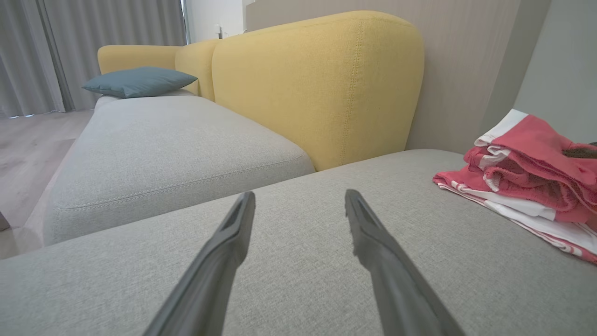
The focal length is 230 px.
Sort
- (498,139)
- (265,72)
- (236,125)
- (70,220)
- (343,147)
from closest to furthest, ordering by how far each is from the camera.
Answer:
(498,139) → (70,220) → (343,147) → (236,125) → (265,72)

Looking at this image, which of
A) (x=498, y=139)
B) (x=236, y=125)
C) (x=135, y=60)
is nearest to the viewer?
(x=498, y=139)

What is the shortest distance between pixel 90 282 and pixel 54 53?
3.58 m

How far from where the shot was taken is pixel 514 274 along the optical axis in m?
0.20

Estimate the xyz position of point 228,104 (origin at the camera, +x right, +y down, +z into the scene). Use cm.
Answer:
(-36.5, -38.4, 118.9)

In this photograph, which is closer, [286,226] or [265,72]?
[286,226]

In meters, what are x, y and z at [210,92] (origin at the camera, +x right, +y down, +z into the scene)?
(-0.566, -0.547, 1.448)

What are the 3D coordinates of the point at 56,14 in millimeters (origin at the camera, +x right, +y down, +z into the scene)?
(-2570, -1739, 2204)

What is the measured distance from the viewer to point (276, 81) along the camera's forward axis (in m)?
0.75

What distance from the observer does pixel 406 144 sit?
0.75m

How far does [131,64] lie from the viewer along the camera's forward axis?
2.09 meters

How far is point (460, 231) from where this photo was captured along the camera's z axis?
0.825ft

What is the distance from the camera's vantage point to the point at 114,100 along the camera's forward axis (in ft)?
3.96

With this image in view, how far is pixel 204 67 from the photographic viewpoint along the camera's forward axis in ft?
4.60

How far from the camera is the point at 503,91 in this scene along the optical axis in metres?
0.59

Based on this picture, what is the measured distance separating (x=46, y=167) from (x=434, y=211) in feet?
6.07

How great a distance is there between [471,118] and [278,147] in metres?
0.52

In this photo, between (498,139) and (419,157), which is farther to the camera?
(419,157)

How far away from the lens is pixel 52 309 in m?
0.16

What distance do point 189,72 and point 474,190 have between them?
196.7 centimetres

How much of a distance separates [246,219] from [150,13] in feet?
12.24

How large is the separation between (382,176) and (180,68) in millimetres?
2226

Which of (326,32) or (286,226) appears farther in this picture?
(326,32)
